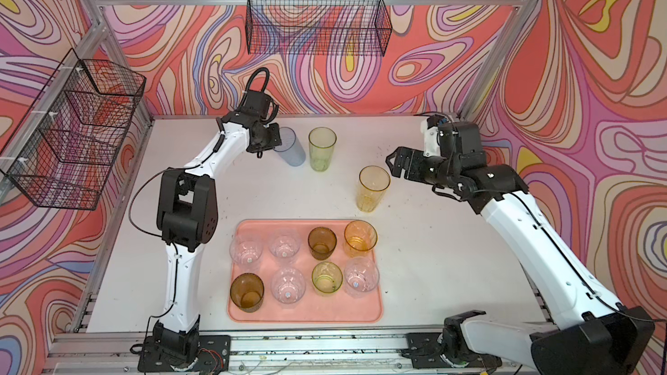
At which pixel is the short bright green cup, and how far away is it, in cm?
(326, 273), 84.6 cm
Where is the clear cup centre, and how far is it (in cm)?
(362, 277), 85.3 cm
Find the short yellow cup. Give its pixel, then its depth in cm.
(360, 237), 91.7 cm
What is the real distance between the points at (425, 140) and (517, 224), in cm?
26.3
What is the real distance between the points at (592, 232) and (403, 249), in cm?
41.1
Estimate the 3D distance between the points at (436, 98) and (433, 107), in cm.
4.0
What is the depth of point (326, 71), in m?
1.138
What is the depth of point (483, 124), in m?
1.161
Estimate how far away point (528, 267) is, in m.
0.472
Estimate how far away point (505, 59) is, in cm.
103.8
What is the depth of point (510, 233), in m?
0.488
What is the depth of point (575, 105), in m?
0.776
